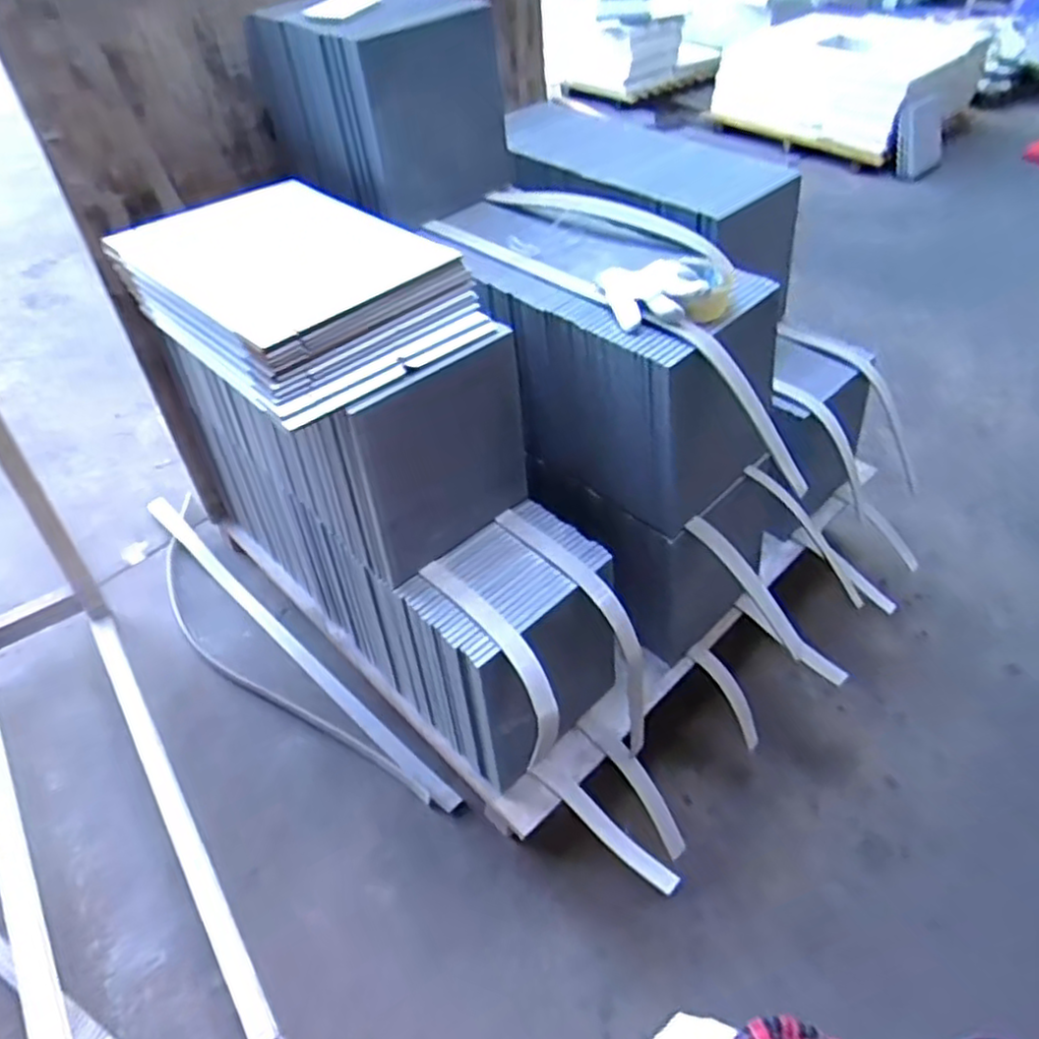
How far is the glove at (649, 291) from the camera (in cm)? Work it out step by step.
Opposite edges: (607, 303), (708, 279)
Actual size ~ 16.2 cm
Apparent size = sqrt((708 - 607)**2 + (303 - 279)**2) = 104 px
Focal length ~ 710 px
Depth = focal length * actual size / apparent size = 710 * 16.2 / 104 = 110.6 cm
